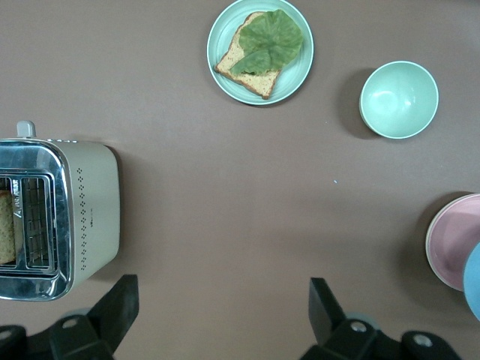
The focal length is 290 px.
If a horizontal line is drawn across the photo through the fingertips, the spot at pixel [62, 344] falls below it.
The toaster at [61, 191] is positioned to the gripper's left.
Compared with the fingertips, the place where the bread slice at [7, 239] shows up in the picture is higher.
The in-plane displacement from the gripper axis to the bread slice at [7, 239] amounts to 14 inches left and 2 inches down.
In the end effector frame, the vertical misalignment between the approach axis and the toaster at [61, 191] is 1 inch up.
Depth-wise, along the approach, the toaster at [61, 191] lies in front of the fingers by 11 inches.
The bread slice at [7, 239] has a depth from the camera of 17 inches.
